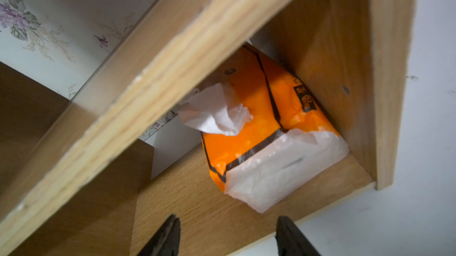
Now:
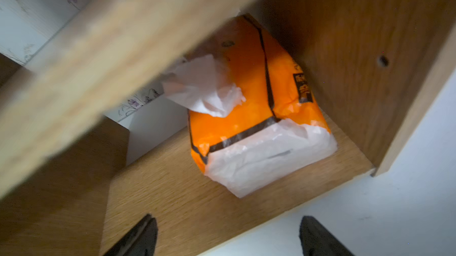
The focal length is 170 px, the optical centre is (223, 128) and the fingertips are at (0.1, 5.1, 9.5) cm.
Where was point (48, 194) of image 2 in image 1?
[88, 205]
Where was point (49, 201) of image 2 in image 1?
[89, 212]
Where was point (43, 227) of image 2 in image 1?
[85, 234]
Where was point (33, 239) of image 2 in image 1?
[78, 244]
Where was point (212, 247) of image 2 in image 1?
out of view
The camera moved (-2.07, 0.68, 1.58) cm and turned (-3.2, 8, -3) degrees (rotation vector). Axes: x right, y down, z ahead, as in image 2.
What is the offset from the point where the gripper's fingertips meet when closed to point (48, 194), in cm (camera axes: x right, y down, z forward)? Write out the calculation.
In image 1: (88, 205)
Lens distortion: small
Corrected for the turn = (88, 205) rotated by (3.2, -8, 3) degrees = (44, 195)
Shift in x = 44 - 48 = -4 px, too small to triangulate
Estimated depth ≈ 18.9 cm
Right of the camera ≈ -19.5 cm
Down from the camera ≈ 6.8 cm
Offset = (right, down, depth) - fingertips = (-19.5, 6.8, 18.9) - (0.1, 5.1, 9.5) = (-19.6, 1.7, 9.4) cm
Would closing now pinch that exact spot? no
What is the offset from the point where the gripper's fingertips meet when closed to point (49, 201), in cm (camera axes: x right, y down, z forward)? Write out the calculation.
In image 1: (89, 212)
Lens distortion: small
Corrected for the turn = (89, 212) rotated by (3.2, -8, 3) degrees = (45, 202)
Shift in x = 45 - 49 = -4 px, too small to triangulate
Estimated depth ≈ 18.6 cm
Right of the camera ≈ -19.1 cm
Down from the camera ≈ 7.4 cm
Offset = (right, down, depth) - fingertips = (-19.1, 7.4, 18.6) - (0.1, 5.1, 9.5) = (-19.2, 2.3, 9.1) cm
Would closing now pinch that exact spot? no
